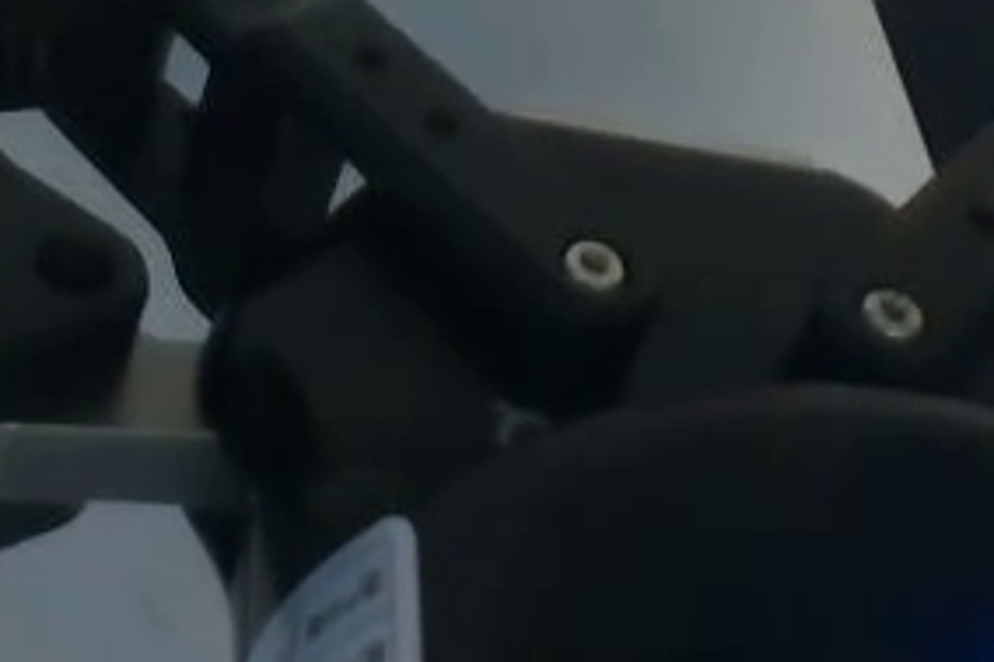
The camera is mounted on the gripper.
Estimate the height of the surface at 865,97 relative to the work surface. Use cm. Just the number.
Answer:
0.0
